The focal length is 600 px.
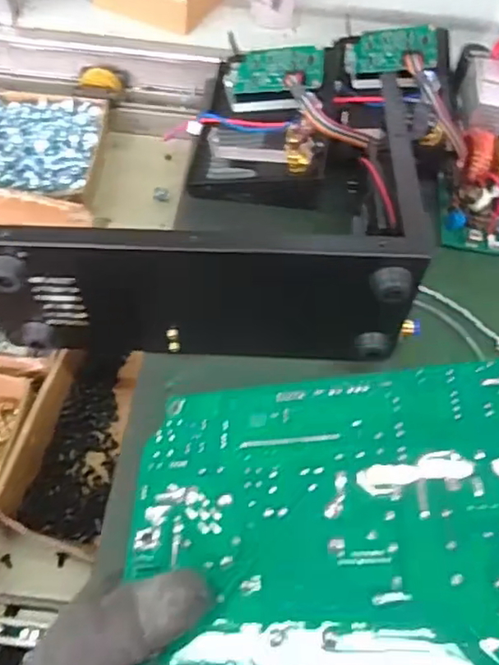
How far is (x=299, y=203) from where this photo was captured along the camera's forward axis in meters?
0.534

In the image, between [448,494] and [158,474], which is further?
[158,474]

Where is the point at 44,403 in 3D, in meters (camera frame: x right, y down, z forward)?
(-0.160, 0.053, 0.485)

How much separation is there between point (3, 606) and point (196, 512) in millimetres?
224

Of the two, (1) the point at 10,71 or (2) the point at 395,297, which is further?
(1) the point at 10,71

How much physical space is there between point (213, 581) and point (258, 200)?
1.102ft

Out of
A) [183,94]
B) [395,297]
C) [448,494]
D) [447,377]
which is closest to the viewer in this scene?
[448,494]

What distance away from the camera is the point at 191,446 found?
0.337 meters

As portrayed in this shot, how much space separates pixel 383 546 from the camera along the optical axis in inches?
11.09

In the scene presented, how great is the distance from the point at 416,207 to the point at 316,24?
0.442 meters

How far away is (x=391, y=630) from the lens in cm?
26.5

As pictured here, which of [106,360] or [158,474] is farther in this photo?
[106,360]

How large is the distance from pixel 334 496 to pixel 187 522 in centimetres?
7.5

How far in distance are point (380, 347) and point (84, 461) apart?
257 mm

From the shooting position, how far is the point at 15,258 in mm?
369

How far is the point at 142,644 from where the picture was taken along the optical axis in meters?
0.275

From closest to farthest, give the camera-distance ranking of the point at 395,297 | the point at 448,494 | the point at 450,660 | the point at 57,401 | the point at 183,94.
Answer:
1. the point at 450,660
2. the point at 448,494
3. the point at 395,297
4. the point at 57,401
5. the point at 183,94

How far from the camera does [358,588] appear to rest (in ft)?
0.908

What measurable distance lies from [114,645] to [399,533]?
13.1 centimetres

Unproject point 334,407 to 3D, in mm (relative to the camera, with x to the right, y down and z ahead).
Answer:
(45, 38, 323)

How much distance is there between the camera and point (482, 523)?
0.273 meters

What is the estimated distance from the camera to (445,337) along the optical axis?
0.475 meters

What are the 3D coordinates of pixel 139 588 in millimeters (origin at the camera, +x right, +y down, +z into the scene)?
(-49, 112, 285)
